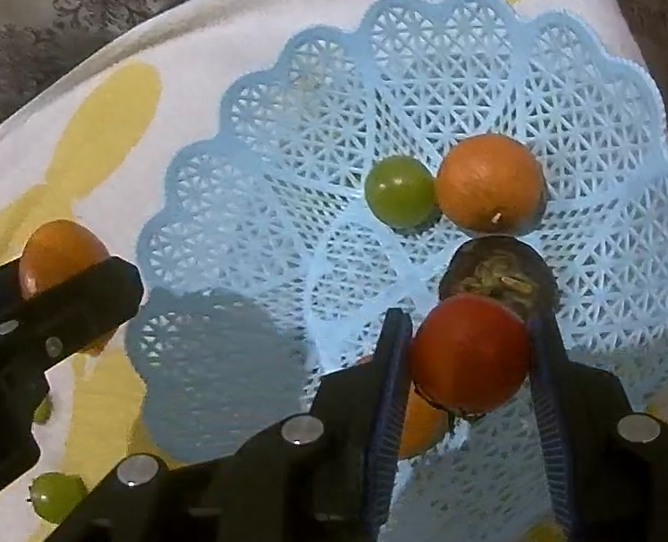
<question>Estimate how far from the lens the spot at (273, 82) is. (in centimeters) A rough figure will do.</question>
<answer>Roughly 24 cm from the viewpoint.</answer>
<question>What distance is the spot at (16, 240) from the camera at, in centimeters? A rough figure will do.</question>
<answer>It's 44 cm away.</answer>
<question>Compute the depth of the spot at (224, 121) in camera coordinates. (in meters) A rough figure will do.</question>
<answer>I'd say 0.24 m.</answer>
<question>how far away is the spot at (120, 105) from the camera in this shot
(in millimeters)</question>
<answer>It's roughly 429 mm from the lens.</answer>
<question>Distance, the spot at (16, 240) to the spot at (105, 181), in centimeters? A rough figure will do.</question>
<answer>My estimate is 14 cm.</answer>
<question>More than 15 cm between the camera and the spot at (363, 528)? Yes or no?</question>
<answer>no</answer>
